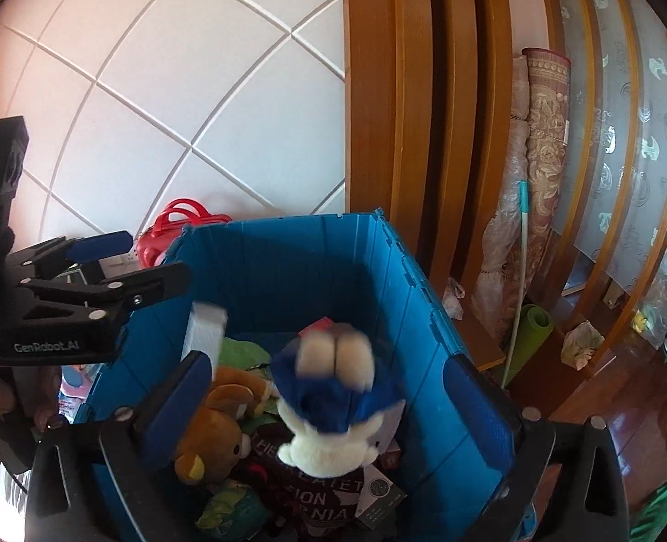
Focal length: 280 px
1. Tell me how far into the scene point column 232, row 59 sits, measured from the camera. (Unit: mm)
559 millimetres.
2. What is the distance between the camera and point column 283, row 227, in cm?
55.8 centimetres.
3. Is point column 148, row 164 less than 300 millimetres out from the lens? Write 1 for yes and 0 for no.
0
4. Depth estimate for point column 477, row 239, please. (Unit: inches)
33.5 inches.
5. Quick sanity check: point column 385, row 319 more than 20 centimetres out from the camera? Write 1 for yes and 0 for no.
1
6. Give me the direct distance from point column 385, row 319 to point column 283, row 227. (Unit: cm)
26.8 centimetres.
